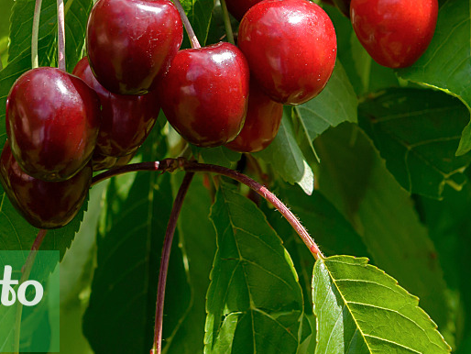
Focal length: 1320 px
From the lens, the cherry at [52, 123] is about 277 millimeters away.
Looking through the camera, the spot at pixel [435, 41] is about 317 millimeters away.
Between the spot at pixel [194, 250] and the spot at pixel [228, 237], the object deeper in the scene is the spot at pixel [194, 250].
The range from the camera to the cluster of cherries at [154, 42] is 281 millimeters.
